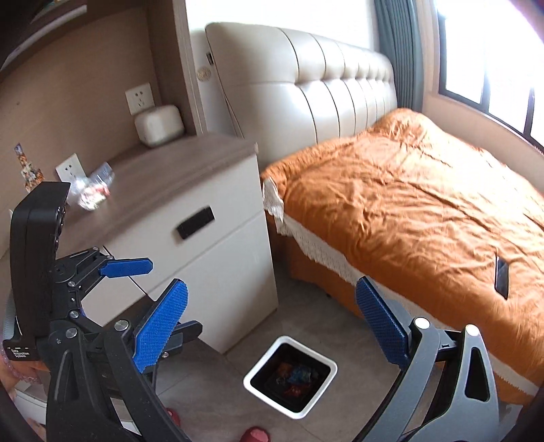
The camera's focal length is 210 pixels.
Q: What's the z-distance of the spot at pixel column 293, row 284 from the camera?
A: 102.2 cm
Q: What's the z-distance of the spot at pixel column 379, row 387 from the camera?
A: 57.1 cm
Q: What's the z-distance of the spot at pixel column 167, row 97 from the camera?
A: 48.0 cm
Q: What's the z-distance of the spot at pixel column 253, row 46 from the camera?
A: 49.7 cm
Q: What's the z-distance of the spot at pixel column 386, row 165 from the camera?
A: 79.0 cm
